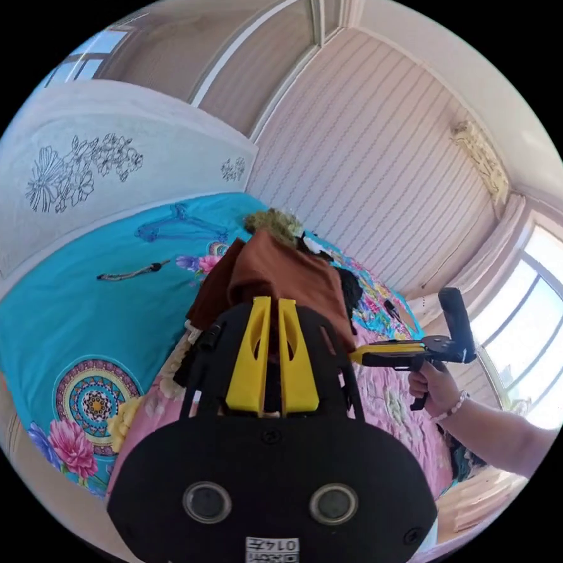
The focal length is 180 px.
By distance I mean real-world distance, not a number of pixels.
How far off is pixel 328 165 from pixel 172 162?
1472 millimetres

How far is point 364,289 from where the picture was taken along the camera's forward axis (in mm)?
1377

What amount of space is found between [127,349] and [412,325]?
205.6 cm

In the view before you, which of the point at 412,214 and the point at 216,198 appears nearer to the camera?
the point at 216,198

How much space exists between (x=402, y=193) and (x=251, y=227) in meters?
1.66

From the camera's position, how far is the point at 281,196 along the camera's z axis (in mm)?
1796

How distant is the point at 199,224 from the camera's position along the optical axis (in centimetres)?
83.4

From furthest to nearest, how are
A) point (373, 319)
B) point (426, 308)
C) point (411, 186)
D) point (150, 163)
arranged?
point (426, 308) → point (411, 186) → point (373, 319) → point (150, 163)

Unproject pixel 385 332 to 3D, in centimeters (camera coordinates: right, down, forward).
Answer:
(68.0, 32.0, 100.7)

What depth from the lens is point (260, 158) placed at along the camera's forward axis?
5.307ft

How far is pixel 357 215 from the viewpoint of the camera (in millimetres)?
1760

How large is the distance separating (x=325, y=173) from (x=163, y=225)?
1581 millimetres

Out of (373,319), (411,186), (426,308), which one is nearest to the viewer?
(373,319)

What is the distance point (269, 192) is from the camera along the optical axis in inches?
70.53

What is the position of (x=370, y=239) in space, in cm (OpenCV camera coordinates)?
(101.3, -48.8, 186.2)

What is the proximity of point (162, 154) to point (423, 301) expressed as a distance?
9.162 ft

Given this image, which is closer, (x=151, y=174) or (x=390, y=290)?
(x=151, y=174)

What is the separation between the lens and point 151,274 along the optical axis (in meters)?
0.47

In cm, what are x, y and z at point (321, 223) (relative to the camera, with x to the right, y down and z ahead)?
(43.7, -63.5, 188.1)

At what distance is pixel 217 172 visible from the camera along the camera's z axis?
3.570ft

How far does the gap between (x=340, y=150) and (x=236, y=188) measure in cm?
109.2

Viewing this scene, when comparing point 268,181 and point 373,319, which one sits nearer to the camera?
point 373,319

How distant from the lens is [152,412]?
0.22 m
